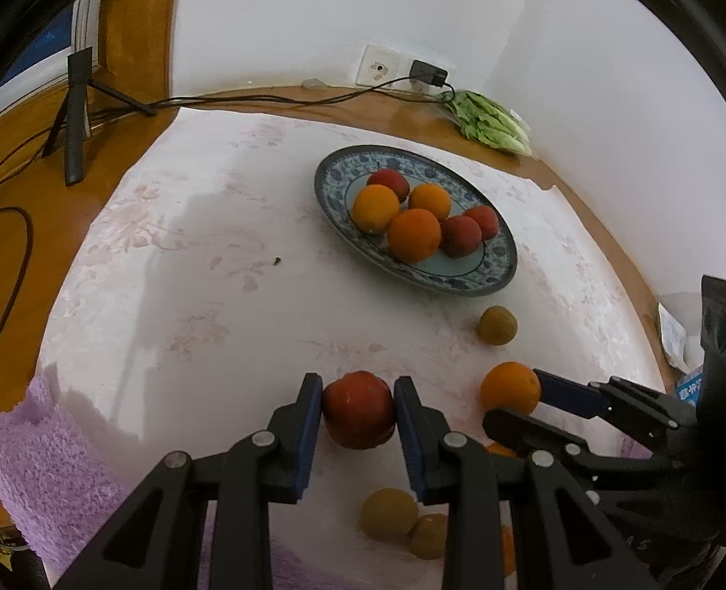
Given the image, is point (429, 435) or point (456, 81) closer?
point (429, 435)

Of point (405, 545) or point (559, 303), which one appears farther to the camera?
point (559, 303)

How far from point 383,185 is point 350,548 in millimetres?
222

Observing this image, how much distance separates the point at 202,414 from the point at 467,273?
0.634 ft

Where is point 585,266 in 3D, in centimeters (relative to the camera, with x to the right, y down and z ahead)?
(29.6, -4.1, 30.7)

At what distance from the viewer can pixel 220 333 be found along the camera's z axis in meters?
0.135

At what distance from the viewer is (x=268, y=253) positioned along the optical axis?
17.2 centimetres

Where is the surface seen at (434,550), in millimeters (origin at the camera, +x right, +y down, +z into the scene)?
(31, 106, 85)

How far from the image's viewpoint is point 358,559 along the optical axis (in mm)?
91

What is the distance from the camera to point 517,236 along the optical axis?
0.283m

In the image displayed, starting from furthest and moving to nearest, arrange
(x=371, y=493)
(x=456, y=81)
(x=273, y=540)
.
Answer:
(x=456, y=81) → (x=371, y=493) → (x=273, y=540)

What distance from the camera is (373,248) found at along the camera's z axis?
0.627 ft

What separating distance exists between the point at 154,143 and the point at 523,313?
38.6 centimetres

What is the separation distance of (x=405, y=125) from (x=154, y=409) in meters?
0.452

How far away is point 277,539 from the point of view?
88 millimetres

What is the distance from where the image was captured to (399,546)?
0.323 feet

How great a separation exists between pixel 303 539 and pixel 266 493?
5.9 centimetres

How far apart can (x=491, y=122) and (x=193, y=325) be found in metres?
0.562

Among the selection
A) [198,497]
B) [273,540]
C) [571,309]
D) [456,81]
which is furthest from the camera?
[456,81]

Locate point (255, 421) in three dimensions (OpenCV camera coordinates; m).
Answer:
(-0.048, 0.056, 0.117)

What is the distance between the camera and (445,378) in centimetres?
15.9

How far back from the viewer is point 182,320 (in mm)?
131

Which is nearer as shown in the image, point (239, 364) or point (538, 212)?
point (239, 364)
